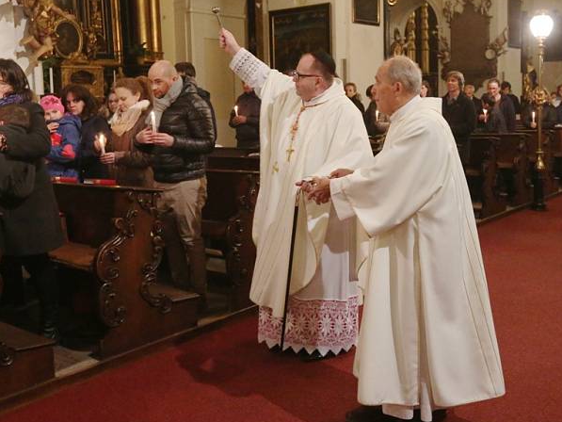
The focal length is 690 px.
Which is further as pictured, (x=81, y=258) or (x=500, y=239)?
(x=500, y=239)

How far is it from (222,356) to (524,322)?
2.06 meters

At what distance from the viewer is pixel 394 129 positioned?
3061 millimetres

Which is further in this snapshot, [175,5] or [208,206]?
[175,5]

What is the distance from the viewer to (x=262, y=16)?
1223 cm

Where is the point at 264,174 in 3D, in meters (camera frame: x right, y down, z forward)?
(-0.10, -0.22, 4.14)

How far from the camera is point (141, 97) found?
17.1 feet

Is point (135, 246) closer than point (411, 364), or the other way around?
point (411, 364)

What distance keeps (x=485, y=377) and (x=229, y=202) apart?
289 cm

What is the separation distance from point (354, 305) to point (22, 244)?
6.40 feet

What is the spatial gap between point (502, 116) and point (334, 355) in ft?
23.5

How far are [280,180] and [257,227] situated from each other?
0.34 meters

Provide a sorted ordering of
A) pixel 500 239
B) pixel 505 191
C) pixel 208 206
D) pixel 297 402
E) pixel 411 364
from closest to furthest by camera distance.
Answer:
pixel 411 364 → pixel 297 402 → pixel 208 206 → pixel 500 239 → pixel 505 191

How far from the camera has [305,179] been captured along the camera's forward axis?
350 cm

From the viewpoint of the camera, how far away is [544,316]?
4.83 metres

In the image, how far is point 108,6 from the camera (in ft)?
40.0

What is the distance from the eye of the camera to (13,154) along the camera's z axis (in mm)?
3582

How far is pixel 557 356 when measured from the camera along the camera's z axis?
13.4ft

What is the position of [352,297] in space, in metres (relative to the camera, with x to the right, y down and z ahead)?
(0.42, 0.51, 4.11)

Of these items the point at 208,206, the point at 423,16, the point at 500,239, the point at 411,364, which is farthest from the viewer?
the point at 423,16

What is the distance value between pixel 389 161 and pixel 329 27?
8587 millimetres

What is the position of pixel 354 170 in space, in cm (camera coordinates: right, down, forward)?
(37, -20, 350)

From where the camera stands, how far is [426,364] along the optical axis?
3.00 m
